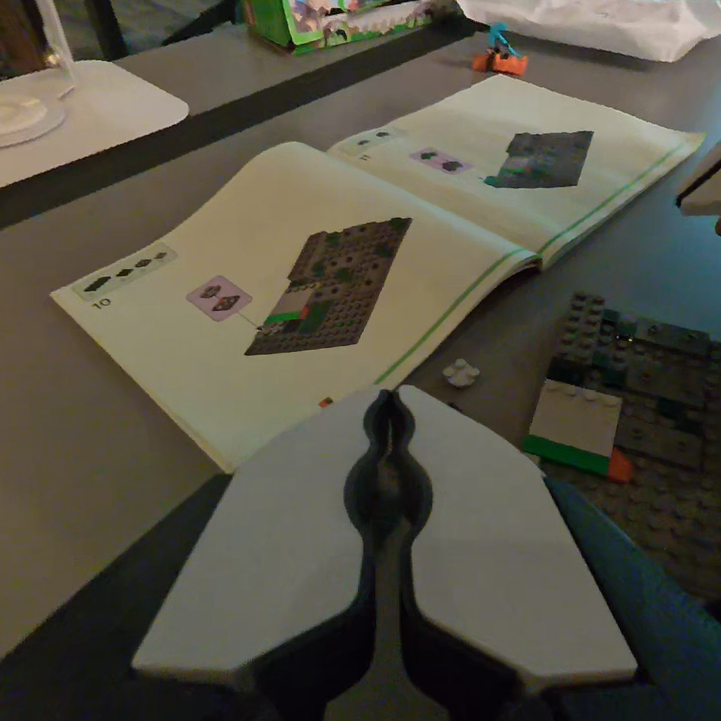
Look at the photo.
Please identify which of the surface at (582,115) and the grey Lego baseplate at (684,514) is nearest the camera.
the grey Lego baseplate at (684,514)
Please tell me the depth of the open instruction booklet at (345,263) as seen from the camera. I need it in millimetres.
281 millimetres
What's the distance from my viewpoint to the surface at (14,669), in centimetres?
6.1 centimetres
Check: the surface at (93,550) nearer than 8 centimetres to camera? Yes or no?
no
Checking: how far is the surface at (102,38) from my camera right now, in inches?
71.5 inches
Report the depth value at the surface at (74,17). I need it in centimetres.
293.4 centimetres
